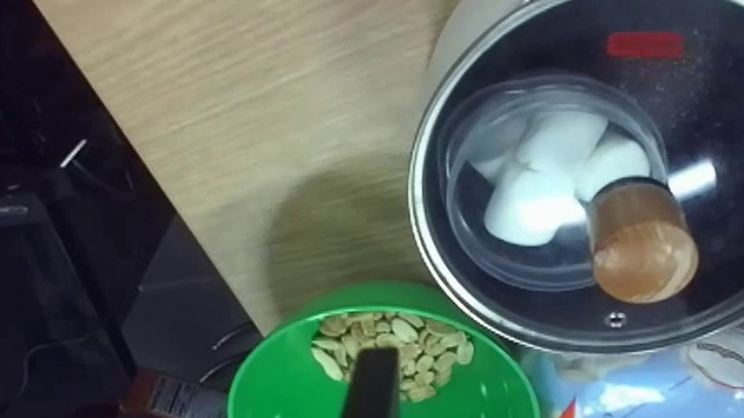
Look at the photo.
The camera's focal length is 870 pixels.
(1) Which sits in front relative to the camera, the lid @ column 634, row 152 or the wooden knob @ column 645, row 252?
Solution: wooden knob
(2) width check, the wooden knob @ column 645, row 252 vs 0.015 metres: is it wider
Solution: Yes
